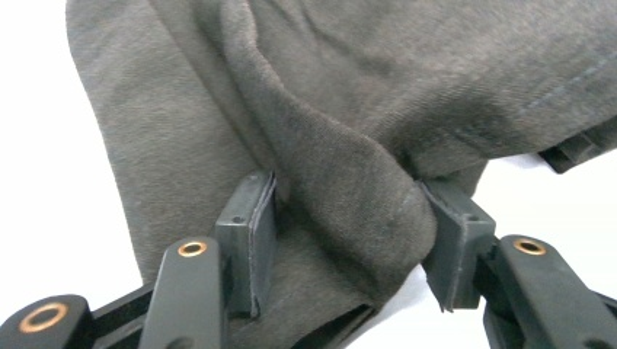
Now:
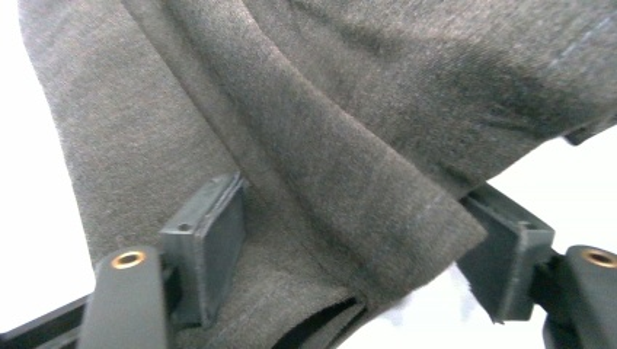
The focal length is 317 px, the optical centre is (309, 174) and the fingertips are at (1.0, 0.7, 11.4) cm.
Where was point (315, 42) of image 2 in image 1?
[334, 68]
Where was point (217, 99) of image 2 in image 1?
[243, 112]
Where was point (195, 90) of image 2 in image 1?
[224, 103]
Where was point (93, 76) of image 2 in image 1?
[132, 84]
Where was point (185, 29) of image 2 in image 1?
[218, 50]
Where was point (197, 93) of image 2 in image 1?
[225, 105]
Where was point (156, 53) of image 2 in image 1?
[188, 64]
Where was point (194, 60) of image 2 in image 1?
[224, 77]
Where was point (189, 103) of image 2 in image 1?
[217, 111]
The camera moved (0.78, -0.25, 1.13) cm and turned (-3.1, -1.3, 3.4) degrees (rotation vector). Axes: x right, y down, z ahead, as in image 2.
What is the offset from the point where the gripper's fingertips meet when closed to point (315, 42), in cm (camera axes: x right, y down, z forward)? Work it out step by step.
Match in image 1: (334, 68)
Lens distortion: small
Without the rotation = (334, 68) rotated by (3.1, 1.3, -3.4) degrees = (335, 47)
Shift in x = 335 − 315 = 20 px
Pixels from centre = 335 − 309 = 26 px
Depth = (focal length × move right − pixels from centre × move ahead) ÷ shift = (317 × 0.78 − 26 × 1.13) ÷ 20 = (247.26 − 29.38) ÷ 20 = 217.88 ÷ 20 = 10.9 cm
Right of the camera = (x − centre x) × depth ÷ focal length = (315 − 309) × 10.9 ÷ 317 = 0.2 cm
Down from the camera = (y − centre y) × depth ÷ focal length = (42 − 174) × 10.9 ÷ 317 = -4.5 cm
From the fingertips = (right, down, depth) − fingertips = (0.2, -4.5, 10.9) − (1.0, 0.7, 11.4) = (-0.8, -5.2, -0.5) cm
Would closing now pinch that exact spot? no
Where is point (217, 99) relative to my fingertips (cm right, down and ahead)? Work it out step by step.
Match in image 1: (243, 112)
Lens distortion: small
Without the rotation = (243, 112) rotated by (3.1, 1.3, -3.4) degrees = (246, 98)
Shift in x = 246 − 217 = 29 px
Pixels from centre = 246 − 309 = -63 px
Depth = (focal length × move right − pixels from centre × move ahead) ÷ shift = (317 × 0.78 − (-63) × 1.13) ÷ 29 = (247.26 − (-71.19)) ÷ 29 = 318.45 ÷ 29 = 11.0 cm
Right of the camera = (x − centre x) × depth ÷ focal length = (217 − 309) × 11.0 ÷ 317 = -3.2 cm
Down from the camera = (y − centre y) × depth ÷ focal length = (99 − 174) × 11.0 ÷ 317 = -2.6 cm
From the fingertips = (right, down, depth) − fingertips = (-3.2, -2.6, 11.0) − (1.0, 0.7, 11.4) = (-4.2, -3.3, -0.4) cm
Would closing now pinch that exact spot? no
